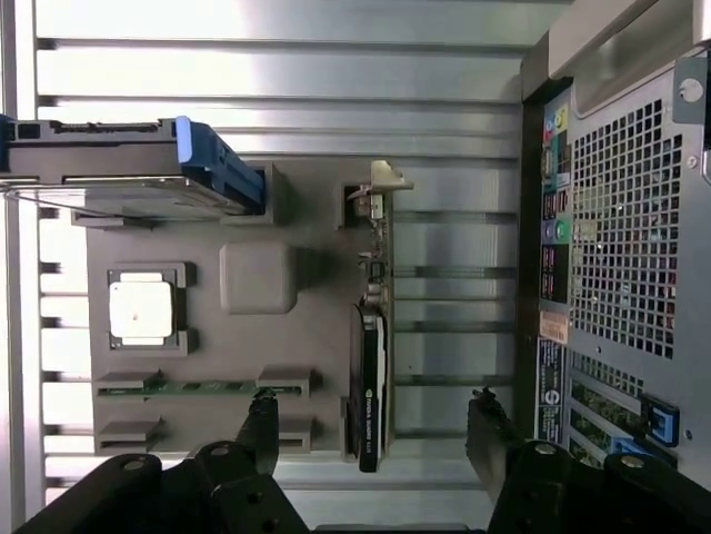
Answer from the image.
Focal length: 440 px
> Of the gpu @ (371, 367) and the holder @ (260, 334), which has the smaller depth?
the gpu
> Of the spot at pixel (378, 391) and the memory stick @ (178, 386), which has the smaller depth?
the spot at pixel (378, 391)
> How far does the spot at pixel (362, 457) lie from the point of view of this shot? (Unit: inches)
9.6 in
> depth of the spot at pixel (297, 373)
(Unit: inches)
12.0 in
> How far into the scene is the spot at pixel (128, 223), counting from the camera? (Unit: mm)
276 mm
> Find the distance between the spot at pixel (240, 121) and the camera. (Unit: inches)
12.3 in
